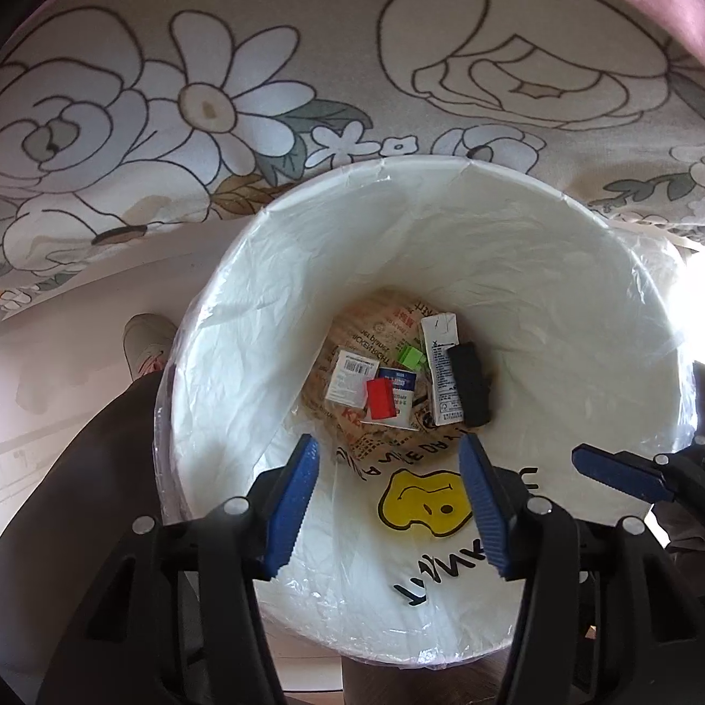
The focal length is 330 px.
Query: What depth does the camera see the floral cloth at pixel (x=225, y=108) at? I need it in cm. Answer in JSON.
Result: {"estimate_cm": 5.8}
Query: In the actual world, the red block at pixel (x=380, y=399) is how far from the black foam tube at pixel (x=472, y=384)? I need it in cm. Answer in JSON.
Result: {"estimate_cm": 9.8}
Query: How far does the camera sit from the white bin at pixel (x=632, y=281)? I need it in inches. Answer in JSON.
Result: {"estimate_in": 4.9}
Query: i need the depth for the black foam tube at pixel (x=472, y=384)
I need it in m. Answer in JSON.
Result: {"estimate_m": 0.343}
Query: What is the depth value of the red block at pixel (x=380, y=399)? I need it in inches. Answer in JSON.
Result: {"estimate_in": 13.2}
